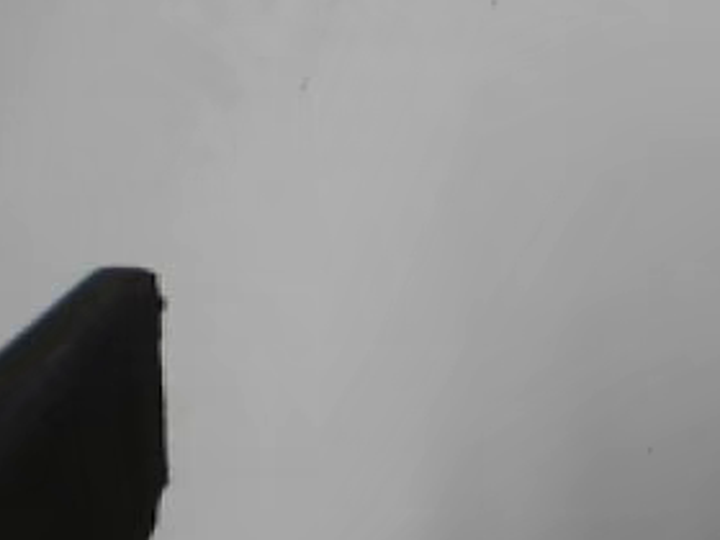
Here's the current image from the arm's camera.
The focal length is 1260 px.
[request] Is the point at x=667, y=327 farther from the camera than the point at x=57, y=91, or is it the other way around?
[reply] The point at x=57, y=91
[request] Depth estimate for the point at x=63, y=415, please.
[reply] 9.9 cm
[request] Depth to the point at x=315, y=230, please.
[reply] 40.6 cm
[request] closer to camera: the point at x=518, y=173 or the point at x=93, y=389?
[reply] The point at x=93, y=389
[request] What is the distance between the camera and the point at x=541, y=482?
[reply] 35.8 cm
